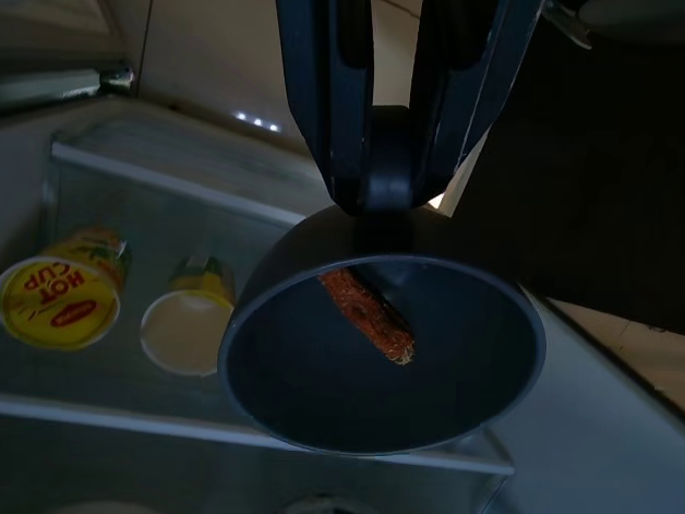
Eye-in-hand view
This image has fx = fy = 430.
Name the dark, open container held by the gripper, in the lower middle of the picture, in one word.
Bowl
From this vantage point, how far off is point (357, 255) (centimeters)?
8.4 centimetres
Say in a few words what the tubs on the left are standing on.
A pale-edged, glass-like shelf
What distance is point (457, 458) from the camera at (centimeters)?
36.1 centimetres
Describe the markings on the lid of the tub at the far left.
The yellow lid has the words "HOT CUP" in red, with a red logo beside them.
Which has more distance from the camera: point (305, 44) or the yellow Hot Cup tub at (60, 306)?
the yellow Hot Cup tub at (60, 306)
